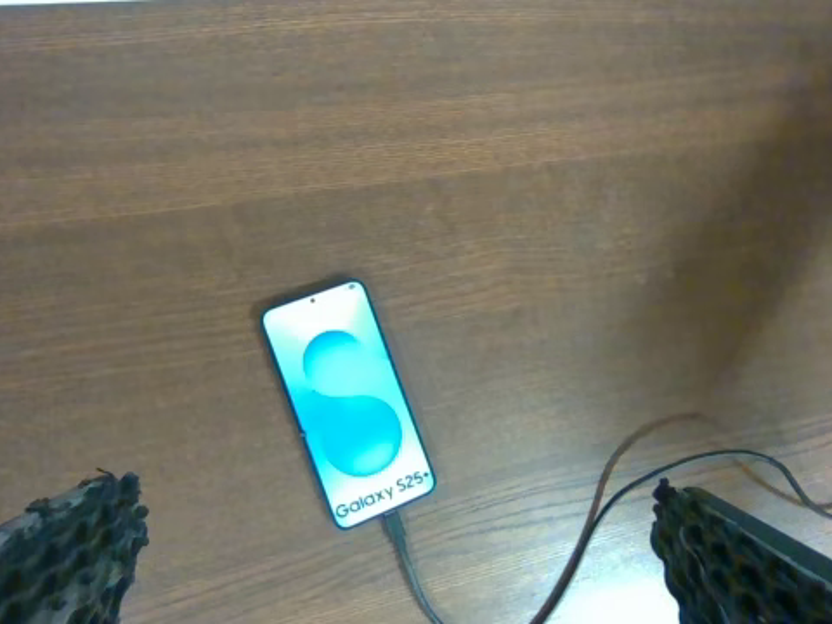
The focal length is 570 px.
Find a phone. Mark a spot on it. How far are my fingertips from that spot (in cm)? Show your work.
Where the fingertips would meet: pixel (404, 512), depth ≈ 9.5 cm
Phone: pixel (330, 352), depth ≈ 38.4 cm
Forward = object depth - fingertip depth = 38.4 - 9.5 = 28.9 cm
Right of the fingertips ≈ -5.3 cm
Down from the fingertips ≈ -0.7 cm
Distance = sqrt(forward^2 + right^2 + down^2) = sqrt(28.9^2 + (-5.3)^2 + (-0.7)^2) = 29.4 cm
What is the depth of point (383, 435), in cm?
38.7
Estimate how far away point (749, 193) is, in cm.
48.7
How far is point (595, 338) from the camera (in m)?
0.441
